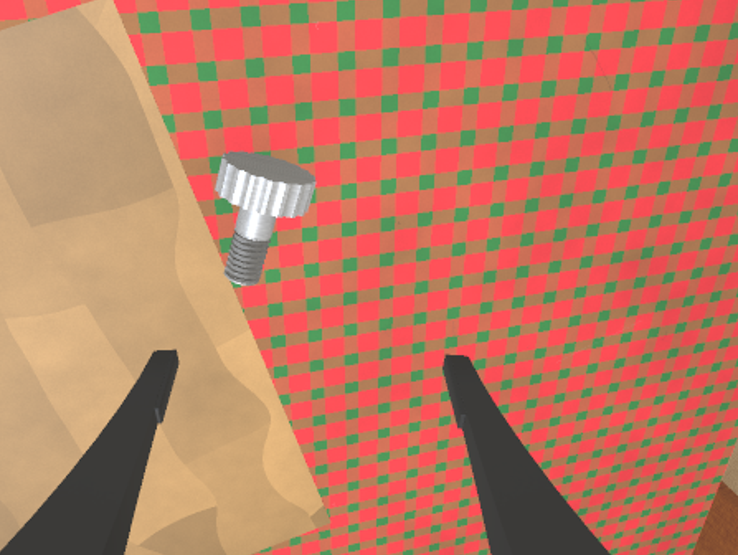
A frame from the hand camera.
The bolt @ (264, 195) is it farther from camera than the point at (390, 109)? Nope.
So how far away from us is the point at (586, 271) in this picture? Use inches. 12.1 in.
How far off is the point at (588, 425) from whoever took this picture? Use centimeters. 37.2 cm.
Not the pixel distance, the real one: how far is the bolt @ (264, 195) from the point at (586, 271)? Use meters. 0.197 m.
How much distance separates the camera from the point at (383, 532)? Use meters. 0.363 m.
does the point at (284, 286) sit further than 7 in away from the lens Yep.
